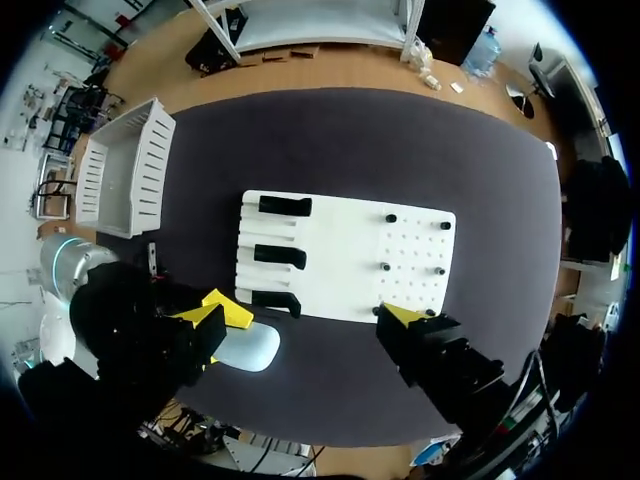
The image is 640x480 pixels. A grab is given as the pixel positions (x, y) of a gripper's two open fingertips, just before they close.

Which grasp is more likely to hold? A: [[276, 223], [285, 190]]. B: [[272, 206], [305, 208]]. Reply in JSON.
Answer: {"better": "A", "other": "too_narrow"}

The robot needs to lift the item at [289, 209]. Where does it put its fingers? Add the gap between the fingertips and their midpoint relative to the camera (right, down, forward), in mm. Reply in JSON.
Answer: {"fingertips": [[286, 224], [290, 190]], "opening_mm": 43, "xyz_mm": [-24, -33, 265]}

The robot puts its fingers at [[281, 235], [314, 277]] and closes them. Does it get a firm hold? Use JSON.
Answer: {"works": false, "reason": "slips"}

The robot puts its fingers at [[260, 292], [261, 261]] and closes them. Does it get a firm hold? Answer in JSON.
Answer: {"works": false, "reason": "finger_hits_object"}

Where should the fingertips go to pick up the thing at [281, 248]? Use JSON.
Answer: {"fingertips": [[282, 270], [285, 237]]}

